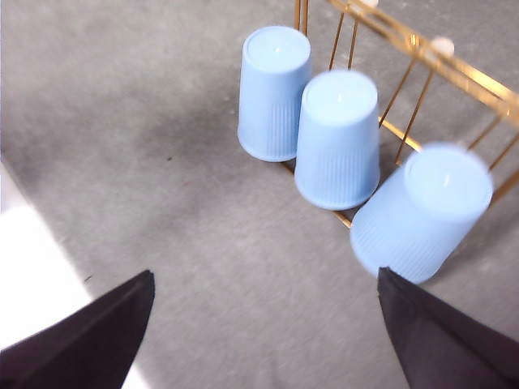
1. Which direction, left or right, aligns the end effector with the rack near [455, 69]?
right
2. how far forward must the claw go to be level with the rack
(Unit: cm) No need to be exact.
18
3. How far are the gripper fingertips from the cups (cm)? No need to be exact.
21
4. In camera terms, does the TCP go up or down to point at the rack?
up
